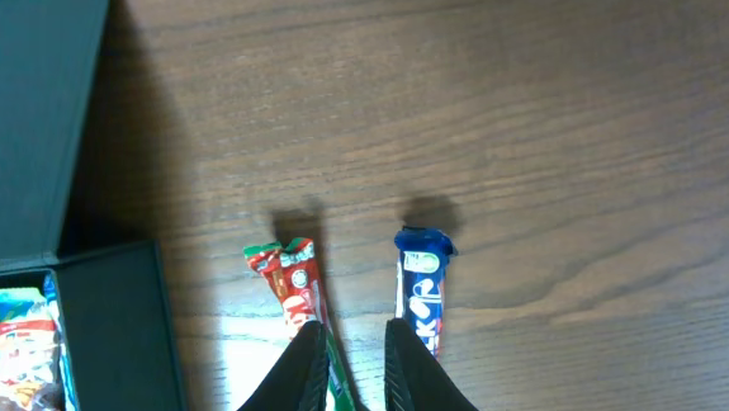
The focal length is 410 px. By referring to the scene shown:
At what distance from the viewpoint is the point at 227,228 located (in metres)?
0.25

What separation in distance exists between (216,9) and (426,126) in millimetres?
146

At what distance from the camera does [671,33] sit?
0.770ft

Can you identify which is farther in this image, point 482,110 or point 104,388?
point 482,110

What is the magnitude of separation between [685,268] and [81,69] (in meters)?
0.36

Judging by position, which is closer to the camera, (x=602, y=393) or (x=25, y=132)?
(x=25, y=132)

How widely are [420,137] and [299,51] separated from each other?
89 millimetres

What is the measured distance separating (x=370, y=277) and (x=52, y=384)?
0.647 feet

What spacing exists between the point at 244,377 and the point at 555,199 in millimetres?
220

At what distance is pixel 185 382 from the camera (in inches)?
10.25

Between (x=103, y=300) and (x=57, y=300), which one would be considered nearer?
(x=57, y=300)

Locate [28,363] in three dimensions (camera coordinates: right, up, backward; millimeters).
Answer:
(-196, -92, -231)

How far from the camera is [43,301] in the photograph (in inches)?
8.92

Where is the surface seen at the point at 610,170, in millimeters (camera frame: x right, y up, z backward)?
(142, 20, -241)

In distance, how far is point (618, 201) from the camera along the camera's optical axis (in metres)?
0.24

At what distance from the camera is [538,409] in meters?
0.25

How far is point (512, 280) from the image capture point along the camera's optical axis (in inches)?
9.73

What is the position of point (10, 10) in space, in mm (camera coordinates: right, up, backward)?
(-218, 120, -242)

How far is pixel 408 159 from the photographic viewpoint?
245mm

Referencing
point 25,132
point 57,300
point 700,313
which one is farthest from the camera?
point 700,313

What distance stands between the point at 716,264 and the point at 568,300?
8.5cm

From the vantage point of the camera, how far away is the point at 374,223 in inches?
9.79

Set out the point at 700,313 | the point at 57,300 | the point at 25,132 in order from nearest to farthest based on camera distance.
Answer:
the point at 57,300 < the point at 25,132 < the point at 700,313
